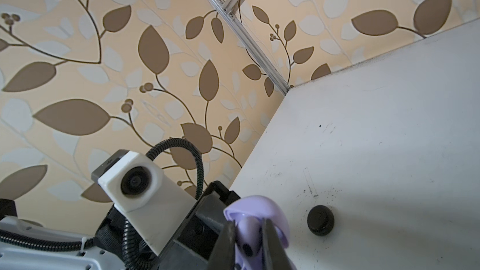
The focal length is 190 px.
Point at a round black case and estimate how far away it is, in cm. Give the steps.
Position in the image: (320, 220)
Edges: (307, 220), (334, 220)
Apparent size = 334 - 307 = 27 px
Real size ≈ 4.6 cm
Depth = focal length × real size / apparent size = 190 × 4.6 / 27 = 32.4 cm
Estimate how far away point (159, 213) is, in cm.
16.5
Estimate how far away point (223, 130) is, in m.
0.765
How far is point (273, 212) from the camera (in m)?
0.103
